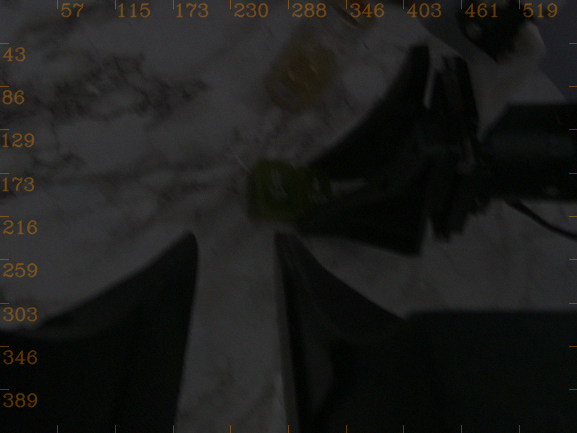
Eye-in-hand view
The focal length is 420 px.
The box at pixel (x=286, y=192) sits 14 centimetres from the gripper's fingertips.
